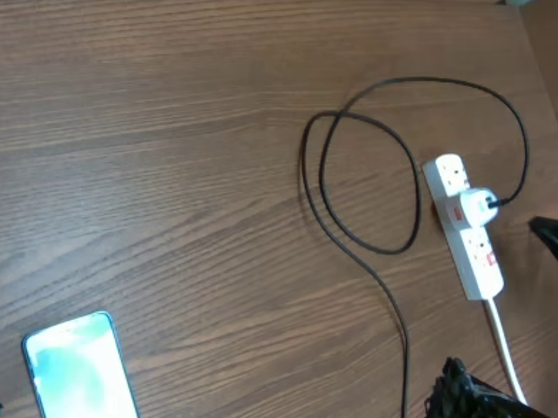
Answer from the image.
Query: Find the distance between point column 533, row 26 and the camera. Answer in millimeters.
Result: Roughly 967 mm
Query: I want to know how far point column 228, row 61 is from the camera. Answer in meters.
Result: Roughly 0.547 m
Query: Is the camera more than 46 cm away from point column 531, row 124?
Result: Yes
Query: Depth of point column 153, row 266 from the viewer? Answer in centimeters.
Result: Roughly 43.7 cm
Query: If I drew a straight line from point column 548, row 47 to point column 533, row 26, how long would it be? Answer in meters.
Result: Roughly 0.053 m
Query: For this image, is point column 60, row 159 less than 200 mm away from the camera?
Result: No
